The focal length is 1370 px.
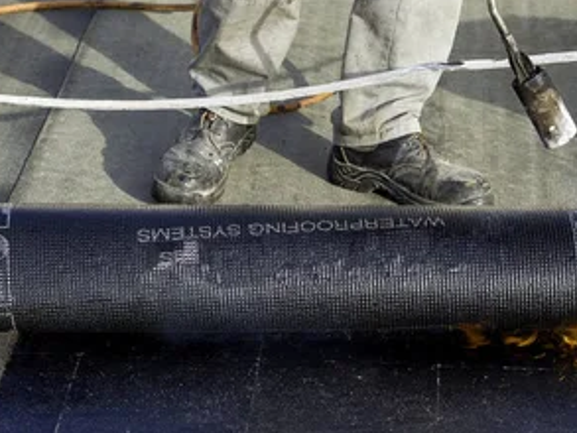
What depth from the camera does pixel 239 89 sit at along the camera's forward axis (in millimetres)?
3730

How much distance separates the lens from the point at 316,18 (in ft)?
14.9

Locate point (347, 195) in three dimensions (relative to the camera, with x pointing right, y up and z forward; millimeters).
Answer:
(159, 56, 3682)

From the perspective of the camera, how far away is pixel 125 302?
3091 mm

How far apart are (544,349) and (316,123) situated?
116 centimetres

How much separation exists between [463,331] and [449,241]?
0.77 feet

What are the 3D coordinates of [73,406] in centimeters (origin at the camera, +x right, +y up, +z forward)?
(-47, -42, 304)

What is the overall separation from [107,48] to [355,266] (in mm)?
1617

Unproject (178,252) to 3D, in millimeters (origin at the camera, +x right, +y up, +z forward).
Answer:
(-249, -83, 3112)

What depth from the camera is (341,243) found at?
123 inches

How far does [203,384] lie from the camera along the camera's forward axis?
308 centimetres

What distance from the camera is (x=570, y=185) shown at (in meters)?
3.66

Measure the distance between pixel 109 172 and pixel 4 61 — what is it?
0.80m

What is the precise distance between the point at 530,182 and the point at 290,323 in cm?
94

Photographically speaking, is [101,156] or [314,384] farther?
[101,156]

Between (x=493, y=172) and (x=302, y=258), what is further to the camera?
(x=493, y=172)

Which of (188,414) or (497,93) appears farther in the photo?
(497,93)

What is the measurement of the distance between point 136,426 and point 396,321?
627mm

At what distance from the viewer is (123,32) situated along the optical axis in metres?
4.47

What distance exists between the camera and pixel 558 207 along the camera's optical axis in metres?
3.34

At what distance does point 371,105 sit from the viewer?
11.8ft
